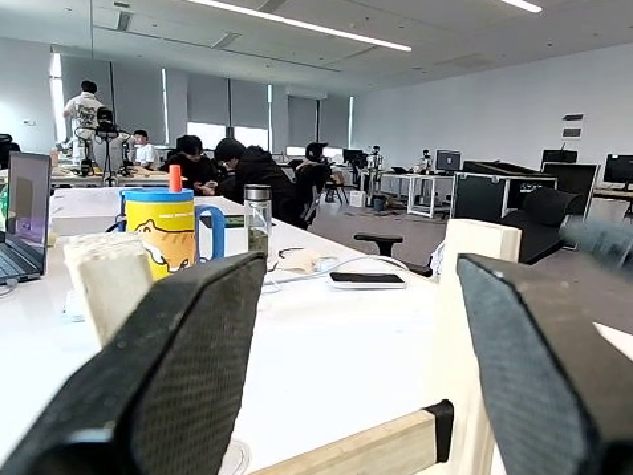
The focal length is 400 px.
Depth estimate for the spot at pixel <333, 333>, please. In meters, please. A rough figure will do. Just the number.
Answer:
0.60
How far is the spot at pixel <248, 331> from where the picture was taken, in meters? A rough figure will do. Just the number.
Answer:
0.09
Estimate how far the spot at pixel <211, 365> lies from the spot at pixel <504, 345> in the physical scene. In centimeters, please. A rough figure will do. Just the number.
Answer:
5
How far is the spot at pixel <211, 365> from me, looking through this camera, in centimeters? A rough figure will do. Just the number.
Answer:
7
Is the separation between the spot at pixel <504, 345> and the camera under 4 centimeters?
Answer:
no
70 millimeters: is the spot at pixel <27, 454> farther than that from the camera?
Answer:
no
